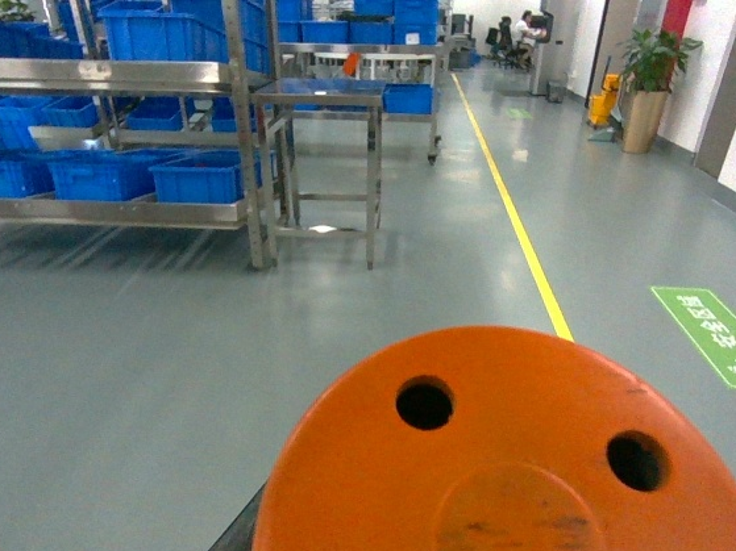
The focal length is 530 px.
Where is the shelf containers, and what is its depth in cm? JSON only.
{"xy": [199, 178], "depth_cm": 220.0}
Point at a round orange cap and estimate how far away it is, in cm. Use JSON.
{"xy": [522, 500], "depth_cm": 7.4}
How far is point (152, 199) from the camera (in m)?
2.347
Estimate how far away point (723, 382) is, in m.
1.815
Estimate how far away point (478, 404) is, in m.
0.084
